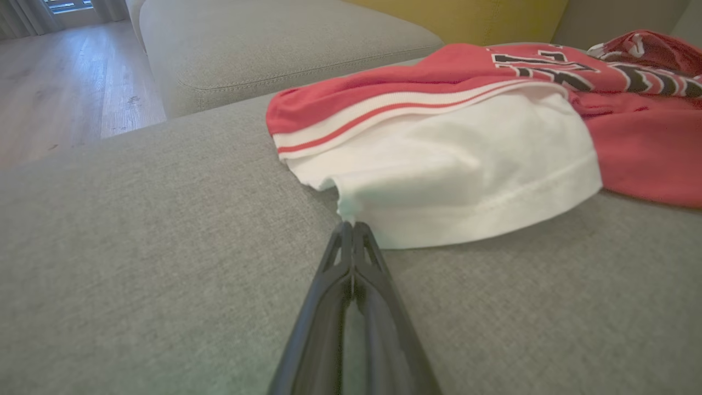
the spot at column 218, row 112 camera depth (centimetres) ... 21.0
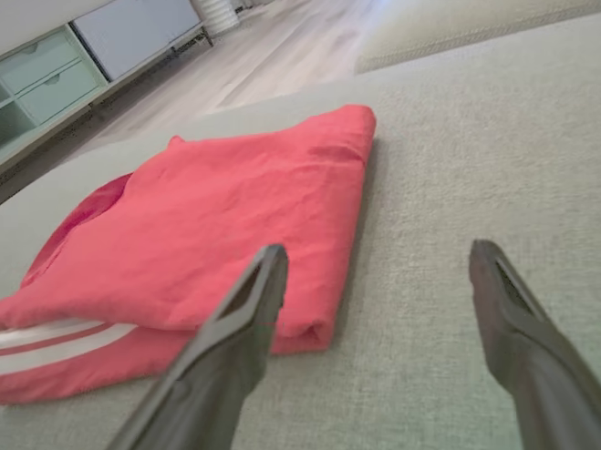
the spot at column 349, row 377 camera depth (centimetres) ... 17.0
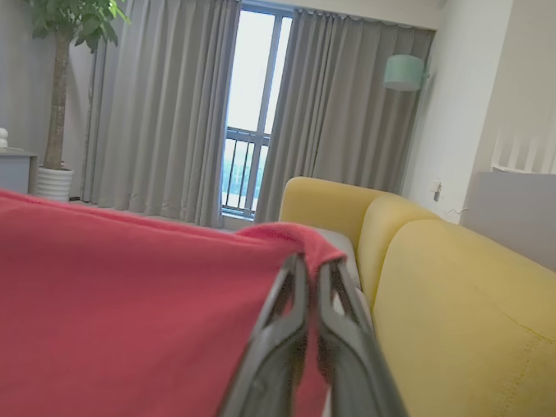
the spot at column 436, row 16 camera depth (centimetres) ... 339.4
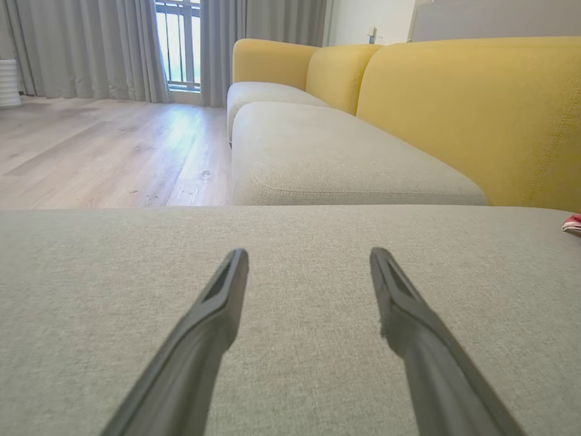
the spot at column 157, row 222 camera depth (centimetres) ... 33.3
